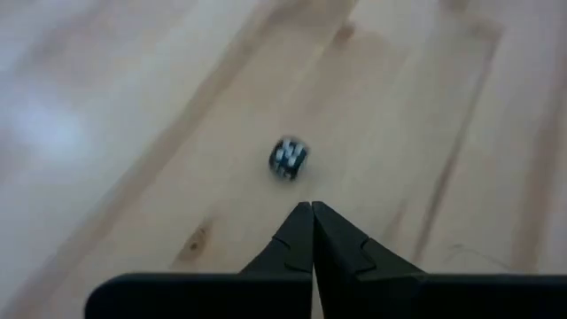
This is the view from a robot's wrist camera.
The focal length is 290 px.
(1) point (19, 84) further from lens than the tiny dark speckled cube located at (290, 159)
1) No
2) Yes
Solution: 2
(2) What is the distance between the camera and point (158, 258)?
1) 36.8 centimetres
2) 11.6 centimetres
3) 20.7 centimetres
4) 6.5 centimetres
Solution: 2
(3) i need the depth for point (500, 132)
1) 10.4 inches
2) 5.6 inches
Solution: 2
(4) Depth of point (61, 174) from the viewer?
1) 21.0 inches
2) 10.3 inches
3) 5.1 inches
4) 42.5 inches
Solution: 3
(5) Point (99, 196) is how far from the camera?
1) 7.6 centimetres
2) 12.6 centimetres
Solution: 2
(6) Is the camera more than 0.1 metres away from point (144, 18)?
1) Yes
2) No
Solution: 1
